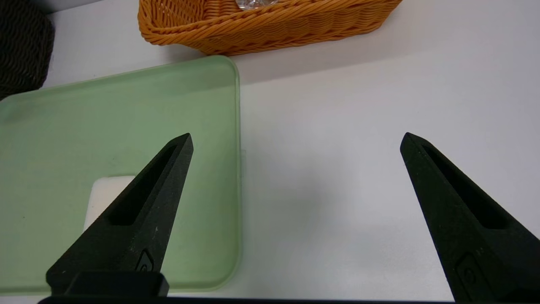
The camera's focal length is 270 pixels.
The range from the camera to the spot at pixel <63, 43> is 435mm.
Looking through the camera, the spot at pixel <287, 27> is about 289mm away.
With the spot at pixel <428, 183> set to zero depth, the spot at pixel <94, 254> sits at -32mm.
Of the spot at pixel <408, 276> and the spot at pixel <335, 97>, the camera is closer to the spot at pixel <408, 276>.
